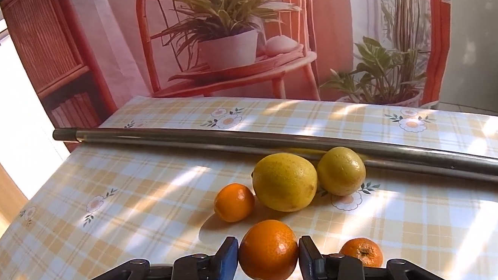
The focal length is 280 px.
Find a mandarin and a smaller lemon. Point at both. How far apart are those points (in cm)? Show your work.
Mandarin: at (234, 202), depth ≈ 26.3 cm
Smaller lemon: at (341, 171), depth ≈ 25.5 cm
Difference across the image ≈ 10.4 cm
Depth difference = 26.3 - 25.5 = 0.8 cm
Distance = √(difference across the image² + depth difference²) = √(10.4² + 0.8²) = 10.4 cm
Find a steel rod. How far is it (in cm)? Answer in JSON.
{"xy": [243, 136], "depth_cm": 33.9}
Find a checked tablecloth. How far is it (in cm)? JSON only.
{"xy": [130, 215], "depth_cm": 31.2}
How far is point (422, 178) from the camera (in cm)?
27.4
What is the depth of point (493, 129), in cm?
31.1
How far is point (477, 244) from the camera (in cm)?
20.3
